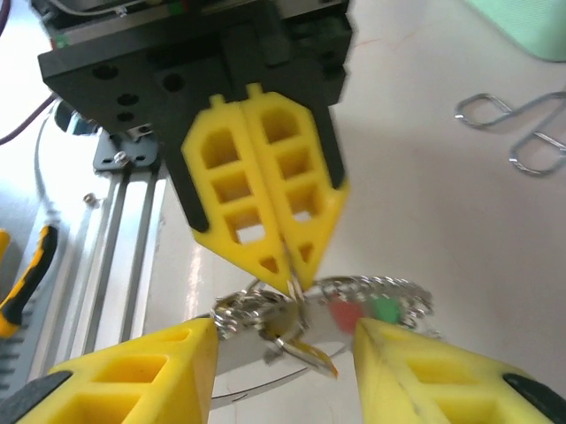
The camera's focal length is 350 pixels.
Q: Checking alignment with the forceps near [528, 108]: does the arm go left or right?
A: right
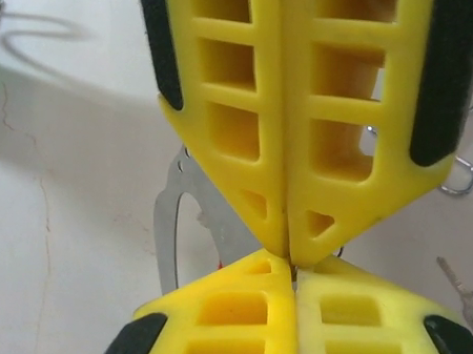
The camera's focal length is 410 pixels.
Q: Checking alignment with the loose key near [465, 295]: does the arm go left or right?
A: right
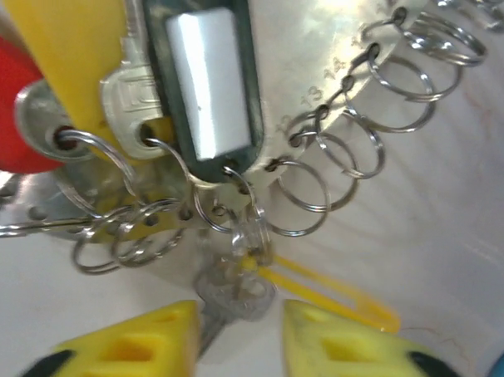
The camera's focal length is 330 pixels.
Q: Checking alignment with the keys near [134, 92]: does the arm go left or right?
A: left
